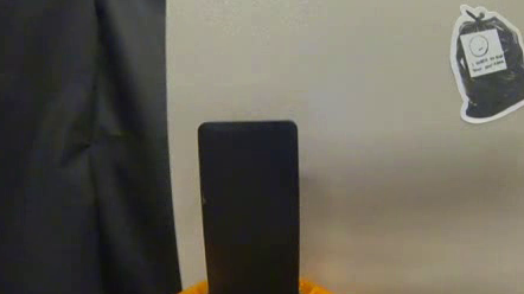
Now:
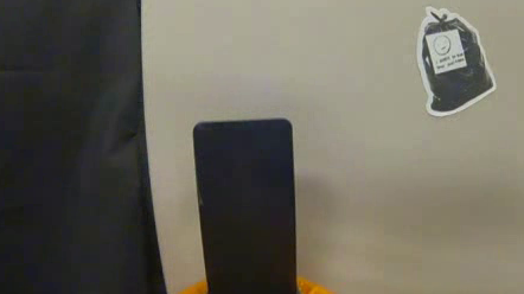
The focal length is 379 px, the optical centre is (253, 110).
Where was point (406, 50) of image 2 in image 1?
[438, 51]
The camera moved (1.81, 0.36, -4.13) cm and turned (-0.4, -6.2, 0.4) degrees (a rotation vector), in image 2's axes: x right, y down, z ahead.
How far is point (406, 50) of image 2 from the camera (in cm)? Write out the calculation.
In image 1: (438, 51)
Lens distortion: too large to triangulate
Estimated depth ≈ 16.6 cm
